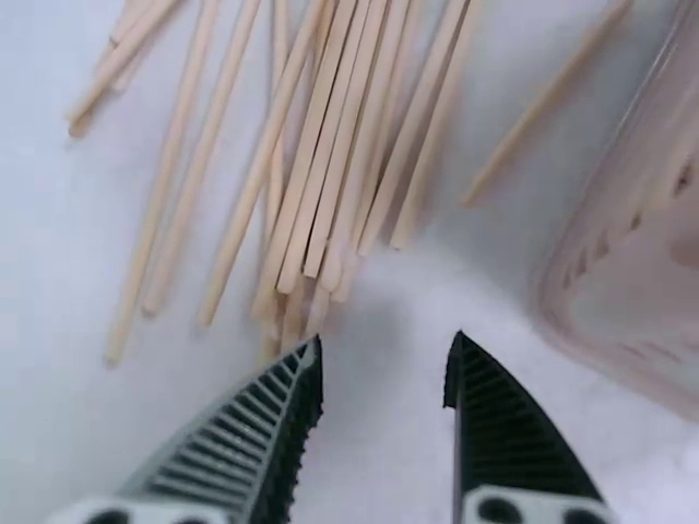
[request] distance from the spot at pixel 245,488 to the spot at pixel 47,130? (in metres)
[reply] 0.199 metres.
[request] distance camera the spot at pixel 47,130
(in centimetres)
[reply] 21.5 centimetres.
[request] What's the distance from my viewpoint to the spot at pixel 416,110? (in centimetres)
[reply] 17.4 centimetres.
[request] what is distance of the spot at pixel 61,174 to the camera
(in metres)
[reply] 0.209 metres.
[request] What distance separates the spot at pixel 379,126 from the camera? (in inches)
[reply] 7.0 inches.
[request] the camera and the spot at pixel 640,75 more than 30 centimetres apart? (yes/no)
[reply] No.
